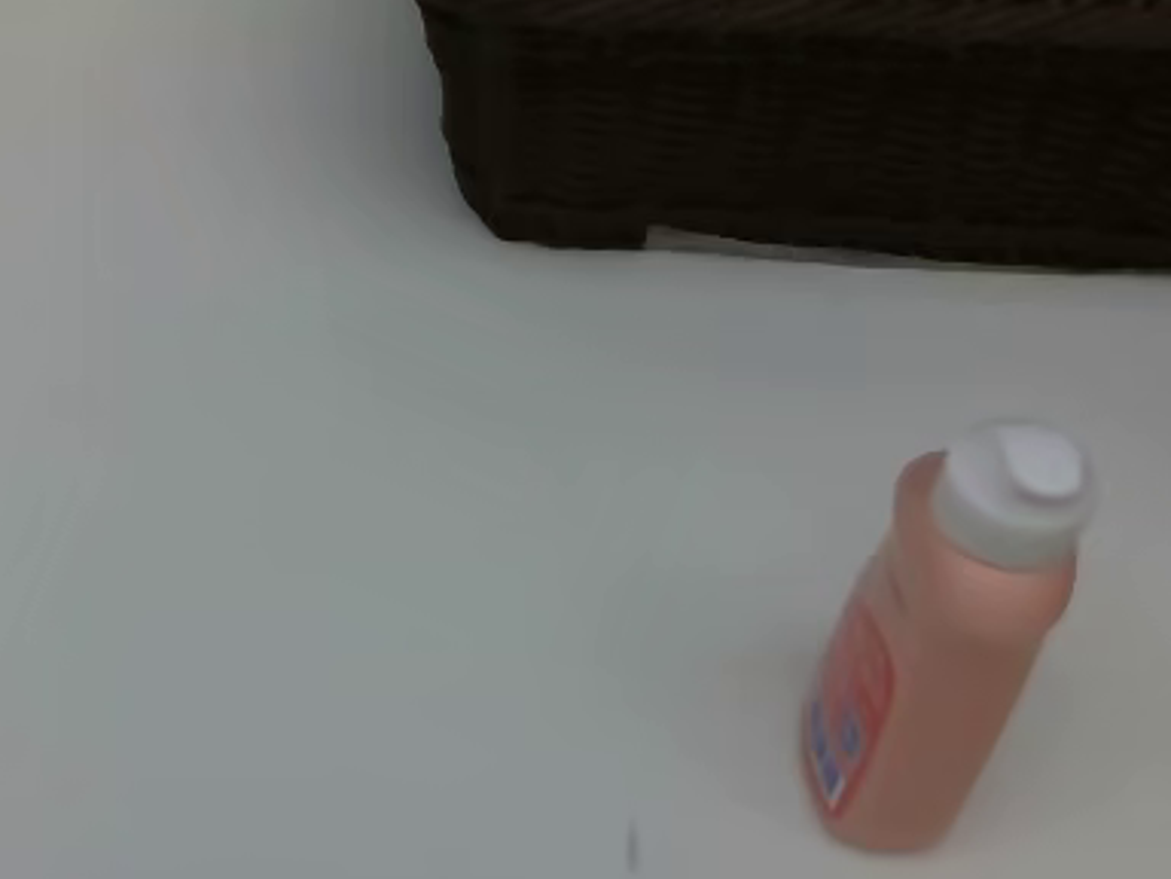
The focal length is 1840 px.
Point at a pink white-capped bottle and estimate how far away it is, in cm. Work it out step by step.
Pixel: (940, 648)
Edges: (851, 594), (1030, 672)
Apparent size = √((1030 - 851)² + (672 - 594)²) = 195 px
True size ≈ 3.8 cm
Depth = focal length · true size / apparent size = 1840 · 3.8 / 195 = 35.9 cm
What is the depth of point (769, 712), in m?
0.435
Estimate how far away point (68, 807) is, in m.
0.416
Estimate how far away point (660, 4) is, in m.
0.442
